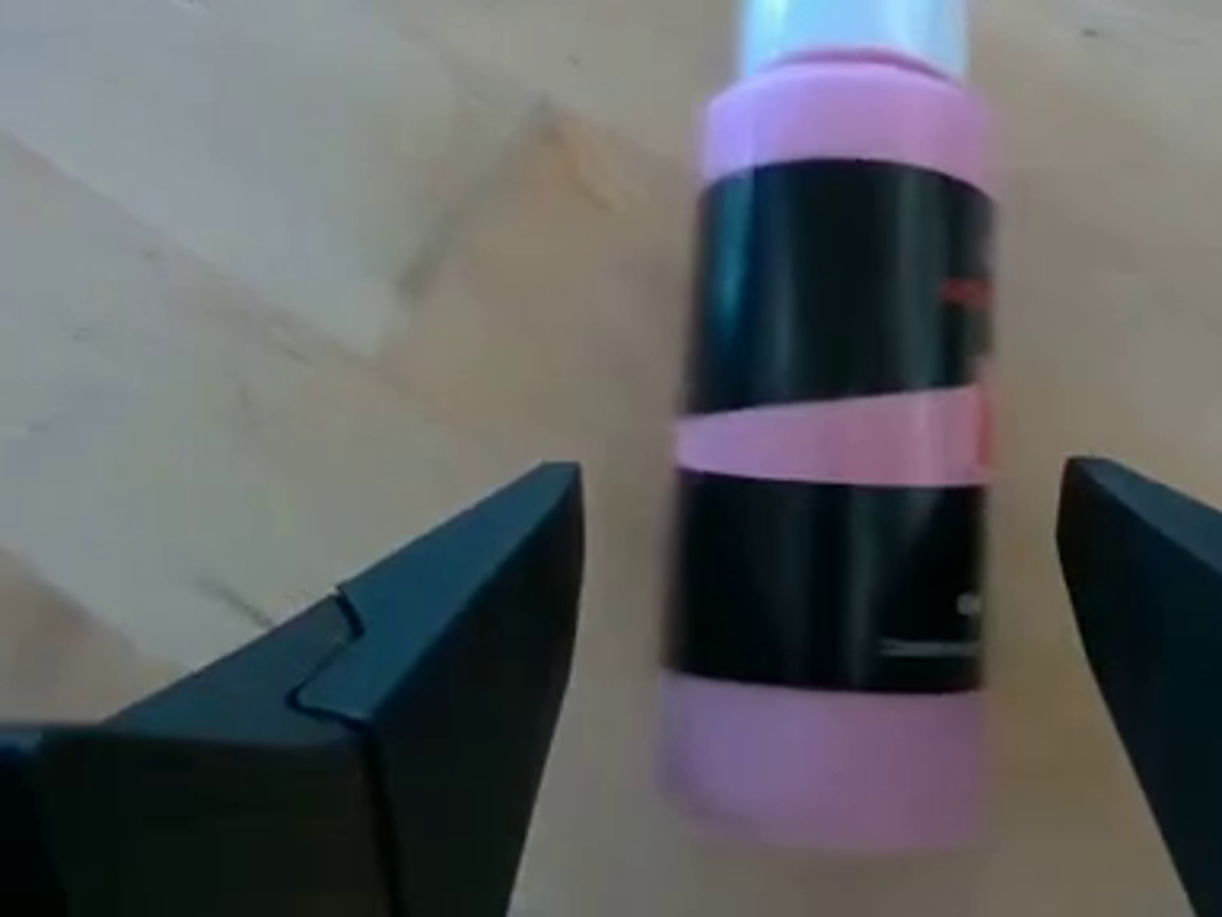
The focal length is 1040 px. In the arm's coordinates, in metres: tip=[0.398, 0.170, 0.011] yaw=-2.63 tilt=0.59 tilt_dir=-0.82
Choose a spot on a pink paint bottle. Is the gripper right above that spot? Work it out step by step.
Pink paint bottle: pixel (822, 692)
Spot straight below the gripper: (849, 509)
Error right in the image ≈ -0.002 m
Error up in the image ≈ -0.017 m
Image right, in the arm's axes = (cos(yaw), sin(yaw)) = (cos(-2.63), sin(-2.63)) = (-0.872, -0.490)
Image up, in the arm's axes = (-sin(yaw), cos(yaw)) = (0.490, -0.872)
Move = error right × image right + error up × image up = -0.002 × (-0.872, -0.490) + (-0.017) × (0.490, -0.872) = (-0.007, 0.016) m
New position = tip + move = (0.398, 0.170) + (-0.007, 0.016) = (0.391, 0.186) m
Length of the move = √((-0.007)² + 0.016²) = 0.017 m
Lined up (within 0.02 m)? 0.017 < 0.02, so yes
